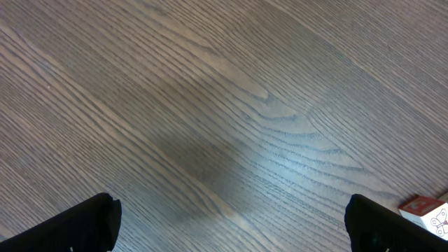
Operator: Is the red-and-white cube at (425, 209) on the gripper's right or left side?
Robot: right
